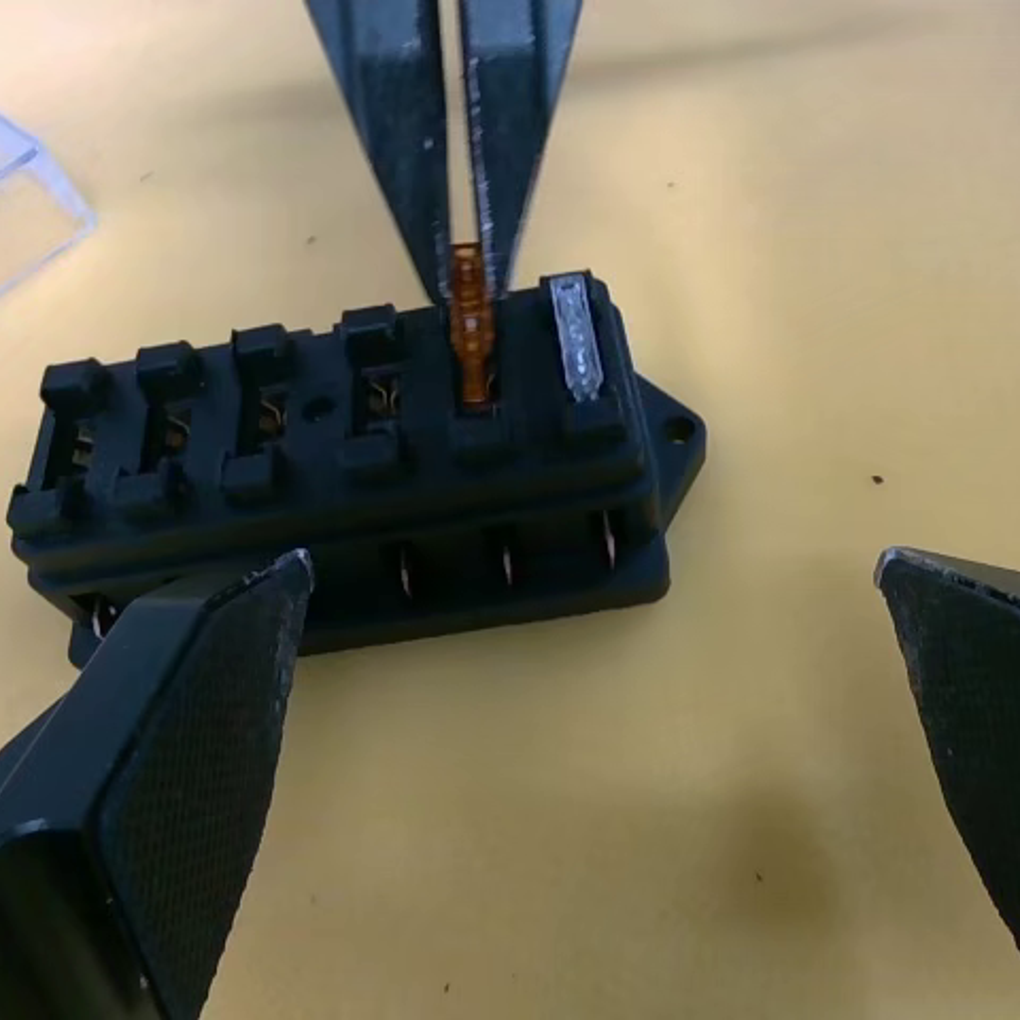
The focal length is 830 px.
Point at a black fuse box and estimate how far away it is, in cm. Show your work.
Position in the image: (185, 457)
Endpoints: (12, 533), (701, 424)
Span in pixels = sqrt((701 - 12)**2 + (533 - 424)**2) = 698 px
Physical span ~ 10.2 cm
Distance from the camera = focal length * physical span / span in pixels = 830 * 10.2 / 698 = 12.1 cm
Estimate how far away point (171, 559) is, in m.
0.115
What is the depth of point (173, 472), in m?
0.113
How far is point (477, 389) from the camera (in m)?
0.112
